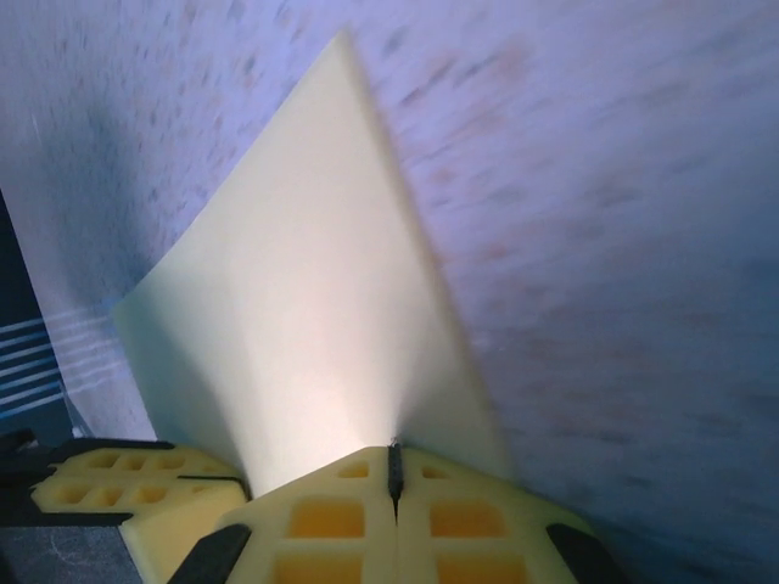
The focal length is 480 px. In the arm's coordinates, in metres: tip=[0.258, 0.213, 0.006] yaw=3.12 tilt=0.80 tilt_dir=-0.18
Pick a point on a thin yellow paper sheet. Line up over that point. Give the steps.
Thin yellow paper sheet: pixel (293, 340)
Where the gripper would land: (407, 467)
Gap right in the picture ≈ -0.037 m
Gap up in the picture ≈ 0.015 m
Picture right, in the arm's axes = (cos(yaw), sin(yaw)) = (cos(3.12), sin(3.12)) = (-1.000, 0.022)
Picture up, in the arm's axes = (-sin(yaw), cos(yaw)) = (-0.022, -1.000)
Move = gap right * picture right + gap up * picture up = -0.037 * (-1.000, 0.022) + 0.015 * (-0.022, -1.000) = (0.037, -0.016) m
Target = tip + move = (0.258, 0.213) + (0.037, -0.016) = (0.295, 0.197) m
Distance to move = sqrt(0.037^2 + (-0.016)^2) = 0.040 m
Lined up before the move (within 0.02 m)? 0.040 >= 0.02, so no
